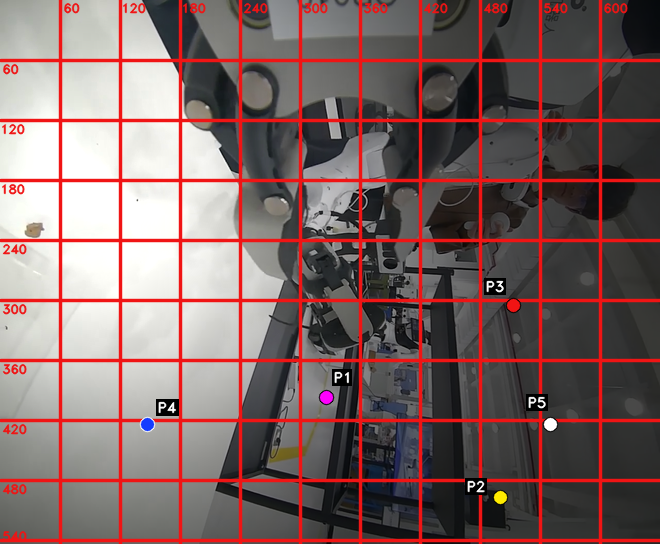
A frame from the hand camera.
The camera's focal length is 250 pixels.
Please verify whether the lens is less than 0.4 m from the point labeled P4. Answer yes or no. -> yes
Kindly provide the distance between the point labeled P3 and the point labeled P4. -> roughly 5.24 m
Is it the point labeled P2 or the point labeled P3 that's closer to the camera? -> the point labeled P2
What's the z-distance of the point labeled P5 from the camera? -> roughly 3.29 m
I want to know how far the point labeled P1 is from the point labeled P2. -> roughly 2.26 m
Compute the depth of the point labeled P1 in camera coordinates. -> roughly 2.67 m
